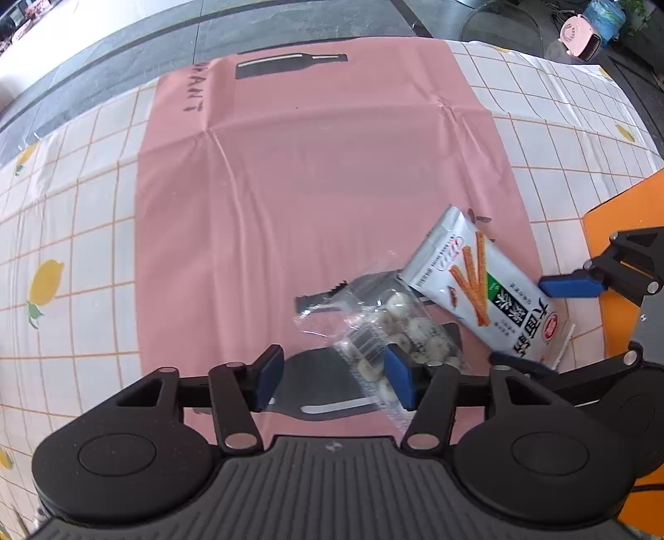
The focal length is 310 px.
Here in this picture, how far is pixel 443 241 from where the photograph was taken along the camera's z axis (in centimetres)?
17.6

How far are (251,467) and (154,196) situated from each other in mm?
185

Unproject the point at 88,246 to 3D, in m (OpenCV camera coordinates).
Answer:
(-0.173, -0.021, 0.168)

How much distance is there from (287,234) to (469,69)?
0.226 meters

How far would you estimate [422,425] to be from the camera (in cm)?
6.5

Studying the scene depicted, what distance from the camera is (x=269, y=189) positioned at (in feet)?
0.591

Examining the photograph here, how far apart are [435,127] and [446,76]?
6.7cm

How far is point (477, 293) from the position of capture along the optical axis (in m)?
0.164

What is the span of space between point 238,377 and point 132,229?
0.141 metres

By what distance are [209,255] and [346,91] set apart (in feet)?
0.497

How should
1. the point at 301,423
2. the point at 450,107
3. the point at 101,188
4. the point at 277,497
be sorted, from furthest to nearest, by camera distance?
the point at 450,107 > the point at 101,188 > the point at 301,423 > the point at 277,497

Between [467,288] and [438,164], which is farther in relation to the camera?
[438,164]

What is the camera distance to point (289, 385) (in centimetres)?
15.8

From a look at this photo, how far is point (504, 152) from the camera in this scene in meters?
0.196

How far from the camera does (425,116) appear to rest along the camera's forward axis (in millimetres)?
198

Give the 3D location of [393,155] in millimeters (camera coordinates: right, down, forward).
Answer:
(39, -79, 189)

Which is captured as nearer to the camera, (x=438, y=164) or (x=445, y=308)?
(x=445, y=308)

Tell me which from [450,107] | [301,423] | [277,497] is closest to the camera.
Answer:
[277,497]

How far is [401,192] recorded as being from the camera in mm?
184

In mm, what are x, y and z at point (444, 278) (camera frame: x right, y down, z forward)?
(63, 1, 169)

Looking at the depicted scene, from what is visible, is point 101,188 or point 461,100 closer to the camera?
point 101,188

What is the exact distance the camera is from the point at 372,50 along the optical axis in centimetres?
21.2
